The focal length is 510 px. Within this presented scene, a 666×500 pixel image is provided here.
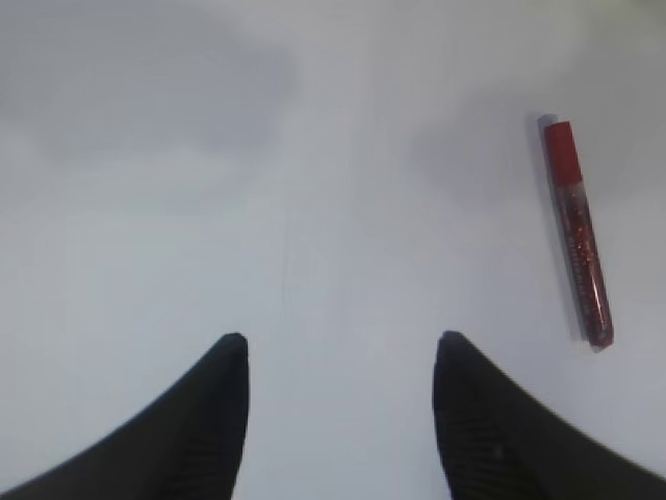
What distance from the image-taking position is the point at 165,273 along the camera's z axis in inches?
10.34

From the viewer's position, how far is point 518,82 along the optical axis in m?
0.273

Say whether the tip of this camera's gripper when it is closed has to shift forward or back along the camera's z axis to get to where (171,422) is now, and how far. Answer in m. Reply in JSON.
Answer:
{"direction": "back", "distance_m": 0.040}

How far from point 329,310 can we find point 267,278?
0.123 feet

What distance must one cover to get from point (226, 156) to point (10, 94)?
0.336 ft

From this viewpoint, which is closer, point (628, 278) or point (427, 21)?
point (427, 21)

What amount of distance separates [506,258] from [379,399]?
105 mm

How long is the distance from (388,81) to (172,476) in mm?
230

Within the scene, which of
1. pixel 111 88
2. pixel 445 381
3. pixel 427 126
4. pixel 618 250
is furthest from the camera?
pixel 618 250

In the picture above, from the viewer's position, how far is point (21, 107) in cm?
24.4

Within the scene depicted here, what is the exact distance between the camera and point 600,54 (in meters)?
0.276

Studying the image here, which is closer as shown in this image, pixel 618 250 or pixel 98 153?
pixel 98 153

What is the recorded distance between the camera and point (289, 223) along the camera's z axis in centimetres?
26.7

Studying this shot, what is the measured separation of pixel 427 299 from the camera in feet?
0.923

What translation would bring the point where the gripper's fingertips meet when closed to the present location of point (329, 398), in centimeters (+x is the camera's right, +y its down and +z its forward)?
(-0.4, 5.9, 16.1)

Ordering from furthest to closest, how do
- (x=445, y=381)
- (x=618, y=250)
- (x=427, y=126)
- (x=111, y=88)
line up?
1. (x=618, y=250)
2. (x=427, y=126)
3. (x=111, y=88)
4. (x=445, y=381)

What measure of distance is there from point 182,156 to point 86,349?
0.110 metres

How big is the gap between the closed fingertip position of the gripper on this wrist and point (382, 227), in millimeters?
158

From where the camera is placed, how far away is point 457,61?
10.52 inches

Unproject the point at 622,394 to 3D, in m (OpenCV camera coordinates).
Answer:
(0.170, 0.095, 0.304)

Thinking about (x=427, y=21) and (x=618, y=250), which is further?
(x=618, y=250)

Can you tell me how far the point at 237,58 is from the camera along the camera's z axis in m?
0.253

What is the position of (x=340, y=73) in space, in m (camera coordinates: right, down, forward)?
(0.004, -0.081, 0.261)

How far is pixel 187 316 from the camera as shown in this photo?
10.50 inches

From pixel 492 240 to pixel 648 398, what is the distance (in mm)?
140

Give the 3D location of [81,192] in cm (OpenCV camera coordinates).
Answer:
(-12.3, -2.0, 25.3)

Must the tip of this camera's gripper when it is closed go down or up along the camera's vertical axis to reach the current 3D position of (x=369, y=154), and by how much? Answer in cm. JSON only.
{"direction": "up", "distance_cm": 7.3}
